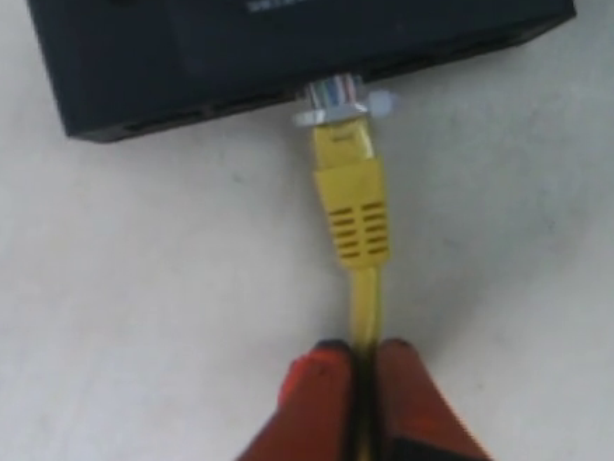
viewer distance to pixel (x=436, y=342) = 133 mm
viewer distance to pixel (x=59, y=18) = 102 mm
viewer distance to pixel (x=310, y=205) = 130 mm
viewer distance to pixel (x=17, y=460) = 130 mm
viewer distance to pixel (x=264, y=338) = 131 mm
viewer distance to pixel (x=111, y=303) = 129 mm
